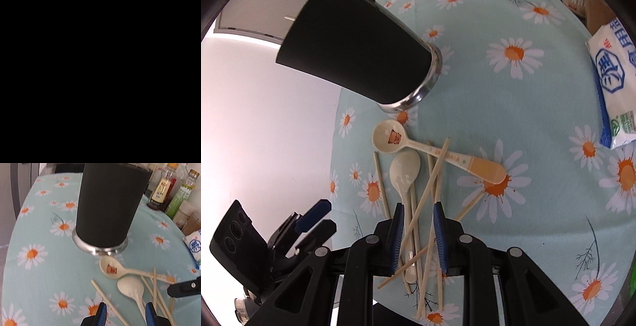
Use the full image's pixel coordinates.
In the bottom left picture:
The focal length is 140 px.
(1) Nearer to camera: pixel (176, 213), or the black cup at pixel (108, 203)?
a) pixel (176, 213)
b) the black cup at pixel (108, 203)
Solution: b) the black cup at pixel (108, 203)
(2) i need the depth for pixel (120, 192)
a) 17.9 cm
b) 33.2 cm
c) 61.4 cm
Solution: a) 17.9 cm
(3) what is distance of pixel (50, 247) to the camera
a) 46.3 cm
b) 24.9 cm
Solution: b) 24.9 cm
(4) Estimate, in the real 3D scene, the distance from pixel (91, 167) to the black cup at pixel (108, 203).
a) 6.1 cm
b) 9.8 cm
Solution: a) 6.1 cm
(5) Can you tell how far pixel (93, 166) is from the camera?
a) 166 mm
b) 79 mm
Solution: a) 166 mm
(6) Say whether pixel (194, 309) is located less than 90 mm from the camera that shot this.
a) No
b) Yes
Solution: a) No
